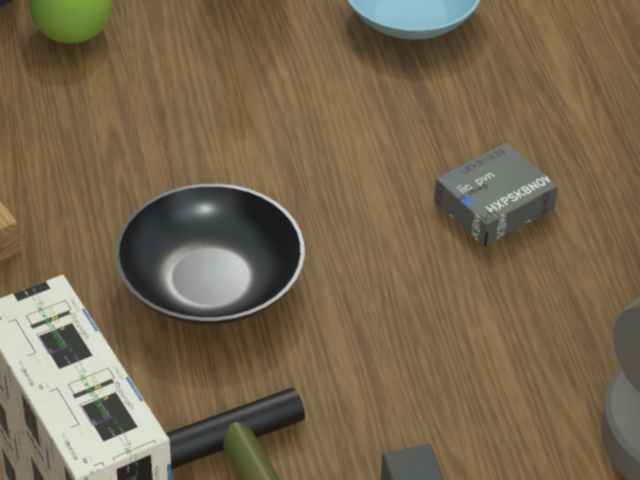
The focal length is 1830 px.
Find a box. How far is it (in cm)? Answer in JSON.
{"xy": [495, 194], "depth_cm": 153.0}
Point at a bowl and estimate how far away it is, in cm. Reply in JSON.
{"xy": [209, 253], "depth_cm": 150.8}
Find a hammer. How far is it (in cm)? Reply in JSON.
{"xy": [238, 434], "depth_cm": 135.1}
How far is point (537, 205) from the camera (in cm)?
153.7
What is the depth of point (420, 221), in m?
1.54
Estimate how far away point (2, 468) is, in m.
1.32
